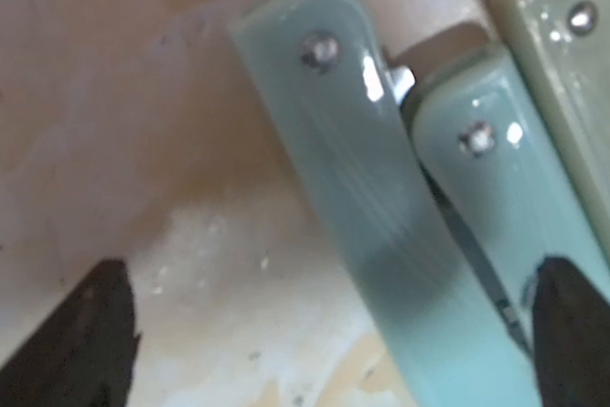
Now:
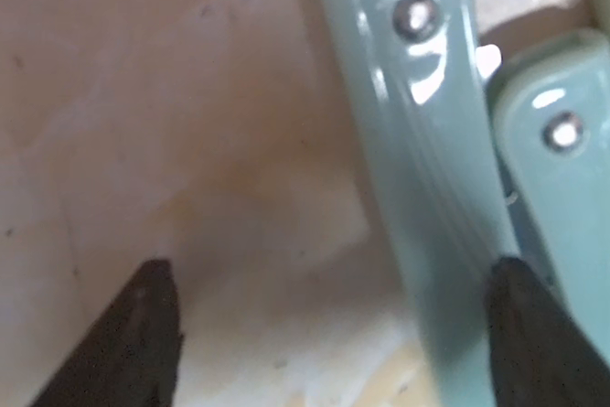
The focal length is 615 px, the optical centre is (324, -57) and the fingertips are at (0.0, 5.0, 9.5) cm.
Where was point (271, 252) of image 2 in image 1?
[238, 254]
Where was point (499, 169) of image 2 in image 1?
[423, 175]
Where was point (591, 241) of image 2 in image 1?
[519, 231]
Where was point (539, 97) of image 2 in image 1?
[452, 109]
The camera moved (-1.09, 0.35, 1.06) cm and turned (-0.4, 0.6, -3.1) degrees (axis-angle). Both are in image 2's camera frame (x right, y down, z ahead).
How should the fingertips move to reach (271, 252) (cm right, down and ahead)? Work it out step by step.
Same point in image 1: (238, 254)
Lens distortion: small
With the camera's turn undone = (238, 254) rotated by (0.4, -0.6, 3.1) degrees = (215, 244)
Parallax in x = 215 − 271 = -56 px
Pixels from centre = 215 − 324 = -109 px
Depth = (focal length × move right − pixels from centre × move ahead) ÷ parallax = (615 × (-1.09) − (-109) × 1.06) ÷ (-56) = (-670.35 − (-115.54)) ÷ (-56) = -554.81 ÷ (-56) = 9.9 cm
Right of the camera ≈ -0.9 cm
Down from the camera ≈ 4.7 cm
From the fingertips = (right, down, depth) − fingertips = (-0.9, 4.7, 9.9) − (0.0, 5.0, 9.5) = (-0.9, -0.3, 0.4) cm
If I closed now, would that point be between the fingertips? maybe
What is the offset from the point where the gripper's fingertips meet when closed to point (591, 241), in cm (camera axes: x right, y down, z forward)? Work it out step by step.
Same point in image 1: (519, 231)
Lens distortion: small
With the camera's turn undone = (519, 231) rotated by (0.4, -0.6, 3.1) degrees = (496, 235)
Parallax in x = 496 − 591 = -95 px
Pixels from centre = 496 − 324 = 172 px
Depth = (focal length × move right − pixels from centre × move ahead) ÷ parallax = (615 × (-1.09) − 172 × 1.06) ÷ (-95) = (-670.35 − 182.32) ÷ (-95) = -852.67 ÷ (-95) = 9.0 cm
Right of the camera ≈ 3.9 cm
Down from the camera ≈ 4.1 cm
From the fingertips = (right, down, depth) − fingertips = (3.9, 4.1, 9.0) − (0.0, 5.0, 9.5) = (3.9, -0.9, -0.5) cm
If I closed now, would that point be between the fingertips? maybe
